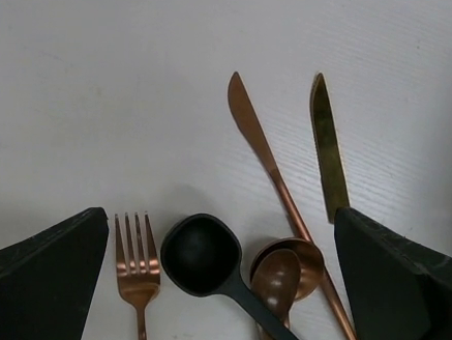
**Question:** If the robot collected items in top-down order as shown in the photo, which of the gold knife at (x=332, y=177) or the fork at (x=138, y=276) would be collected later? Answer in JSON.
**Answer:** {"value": "the fork"}

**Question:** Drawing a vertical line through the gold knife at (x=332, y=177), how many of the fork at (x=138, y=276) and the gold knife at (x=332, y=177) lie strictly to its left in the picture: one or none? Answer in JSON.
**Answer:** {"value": "one"}

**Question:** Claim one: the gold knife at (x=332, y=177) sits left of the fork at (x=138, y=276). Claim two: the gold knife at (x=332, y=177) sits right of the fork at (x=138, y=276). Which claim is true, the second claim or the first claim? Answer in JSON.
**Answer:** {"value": "the second claim"}

